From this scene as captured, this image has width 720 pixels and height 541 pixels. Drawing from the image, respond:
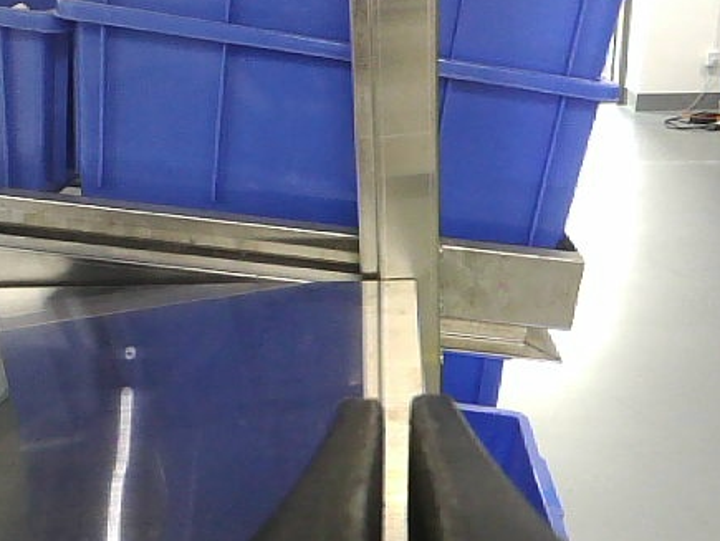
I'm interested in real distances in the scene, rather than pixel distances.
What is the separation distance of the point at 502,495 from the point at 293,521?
0.074 feet

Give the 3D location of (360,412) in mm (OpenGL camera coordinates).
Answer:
(0, -19, -112)

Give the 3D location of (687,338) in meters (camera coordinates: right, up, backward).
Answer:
(0.910, -0.188, -2.256)

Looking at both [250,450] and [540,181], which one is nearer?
[250,450]

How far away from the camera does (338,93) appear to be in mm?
707

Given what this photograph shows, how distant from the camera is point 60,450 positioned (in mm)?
449

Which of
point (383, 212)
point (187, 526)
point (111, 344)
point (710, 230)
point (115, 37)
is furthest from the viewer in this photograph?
point (710, 230)

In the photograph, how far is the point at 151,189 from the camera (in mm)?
750

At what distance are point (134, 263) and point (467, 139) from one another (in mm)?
304

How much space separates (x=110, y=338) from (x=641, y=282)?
7.687ft

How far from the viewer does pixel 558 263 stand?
0.711 metres

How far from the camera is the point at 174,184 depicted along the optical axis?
74.7 centimetres

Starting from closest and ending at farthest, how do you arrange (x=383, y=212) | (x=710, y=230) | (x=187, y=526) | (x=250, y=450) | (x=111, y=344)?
(x=187, y=526) → (x=250, y=450) → (x=111, y=344) → (x=383, y=212) → (x=710, y=230)

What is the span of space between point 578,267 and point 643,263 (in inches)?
87.58

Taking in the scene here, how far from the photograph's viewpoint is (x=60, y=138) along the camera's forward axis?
0.758m

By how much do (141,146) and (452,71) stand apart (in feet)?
0.929

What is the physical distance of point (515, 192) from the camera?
736 mm

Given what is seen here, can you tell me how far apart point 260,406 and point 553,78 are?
38.6 centimetres

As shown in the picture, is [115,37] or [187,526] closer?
[187,526]

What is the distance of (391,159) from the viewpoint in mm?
628

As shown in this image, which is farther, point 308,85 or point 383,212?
point 308,85

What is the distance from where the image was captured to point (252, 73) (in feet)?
2.314

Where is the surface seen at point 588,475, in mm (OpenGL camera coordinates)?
(467, -420, -1674)
